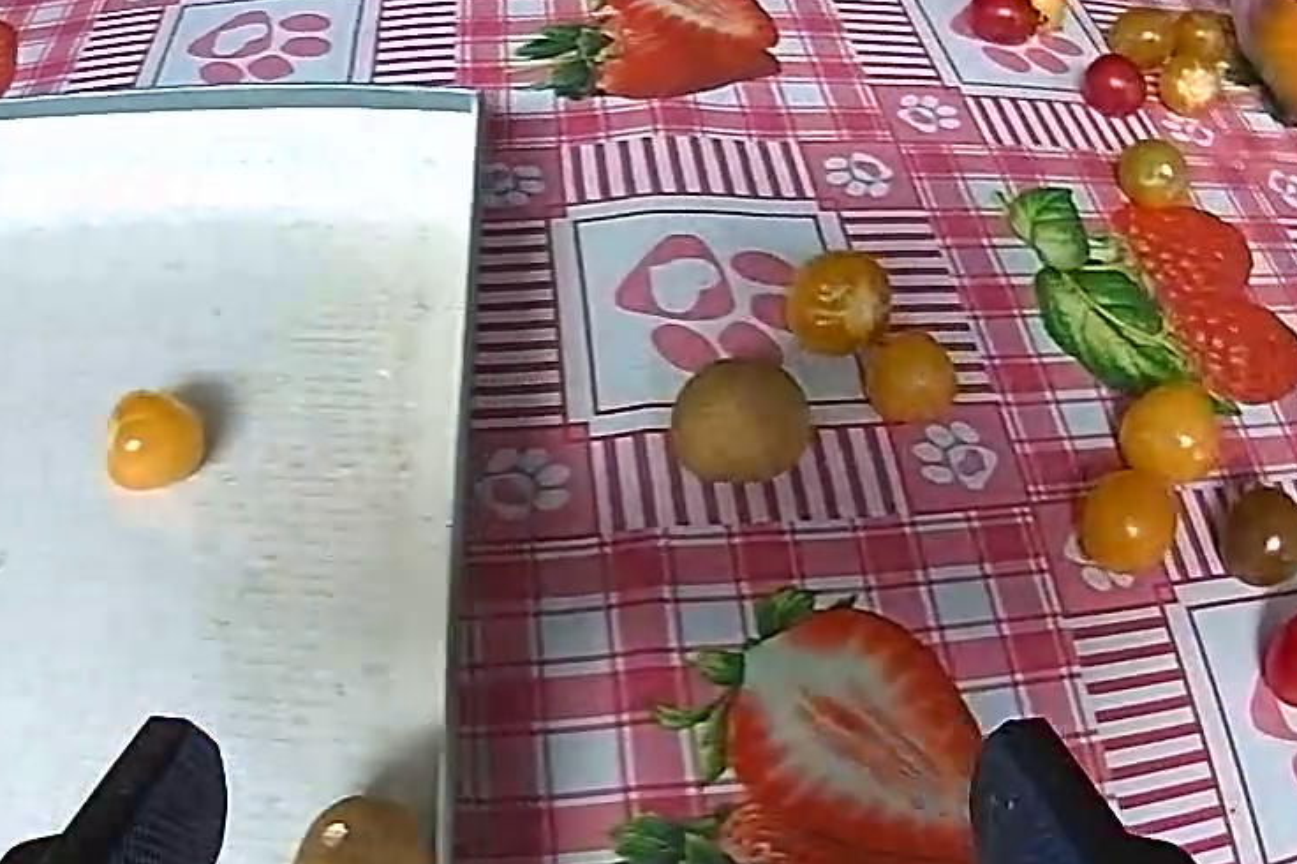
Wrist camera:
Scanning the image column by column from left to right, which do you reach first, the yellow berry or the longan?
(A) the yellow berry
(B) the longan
(A)
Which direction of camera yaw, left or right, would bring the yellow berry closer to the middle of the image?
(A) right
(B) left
(B)
